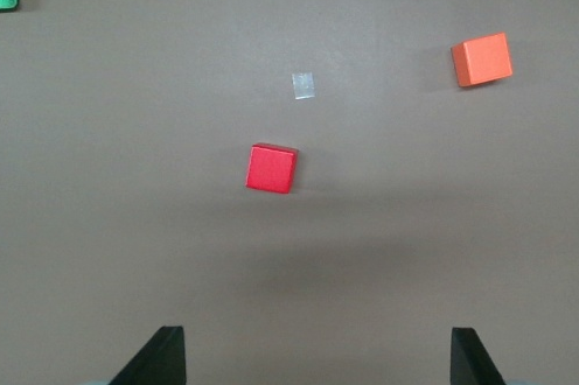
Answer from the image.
Measured across, the red cube at 272,168 comes to 2.1in.
A grasp on the orange cube at 482,60 requires a jaw opening of about 2.5in.
Measured in 3D, the distance from the red cube at 272,168 to the orange cube at 482,60 is 10.5in.
